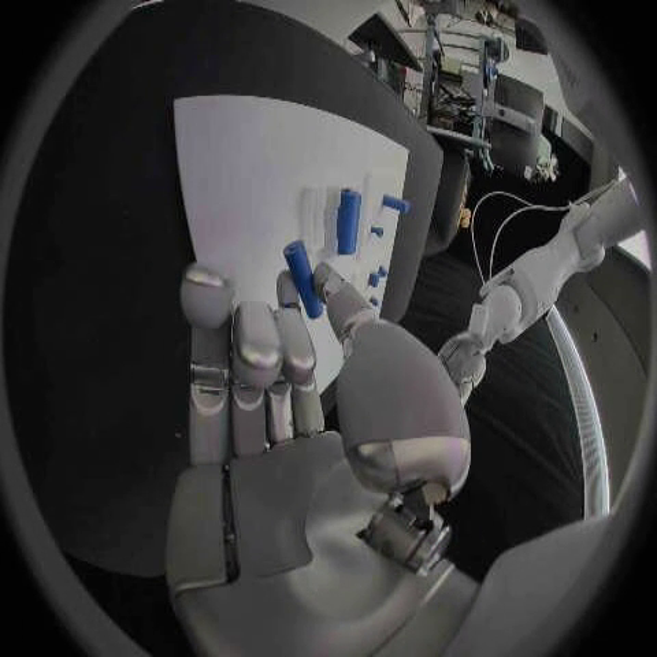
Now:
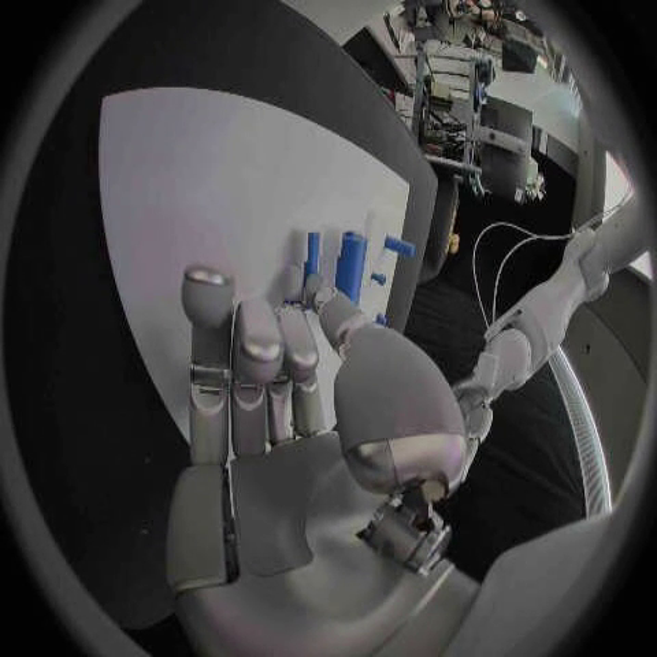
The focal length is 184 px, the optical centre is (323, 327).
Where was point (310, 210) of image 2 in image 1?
[320, 171]
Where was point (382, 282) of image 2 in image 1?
[380, 234]
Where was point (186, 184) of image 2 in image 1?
[242, 149]
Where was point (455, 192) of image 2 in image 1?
[465, 166]
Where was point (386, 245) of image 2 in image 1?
[385, 202]
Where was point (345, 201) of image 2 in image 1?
[347, 166]
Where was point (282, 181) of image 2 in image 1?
[301, 150]
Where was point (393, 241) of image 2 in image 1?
[392, 199]
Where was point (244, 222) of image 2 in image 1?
[276, 177]
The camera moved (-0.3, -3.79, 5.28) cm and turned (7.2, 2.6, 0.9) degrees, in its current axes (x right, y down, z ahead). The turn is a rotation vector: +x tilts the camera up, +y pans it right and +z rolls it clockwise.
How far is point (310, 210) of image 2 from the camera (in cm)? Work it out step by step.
Same point in image 1: (320, 171)
Lens distortion: too large to triangulate
Depth ≈ 13.1 cm
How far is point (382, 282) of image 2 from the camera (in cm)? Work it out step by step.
Same point in image 1: (380, 234)
Lens distortion: too large to triangulate
Depth ≈ 24.9 cm
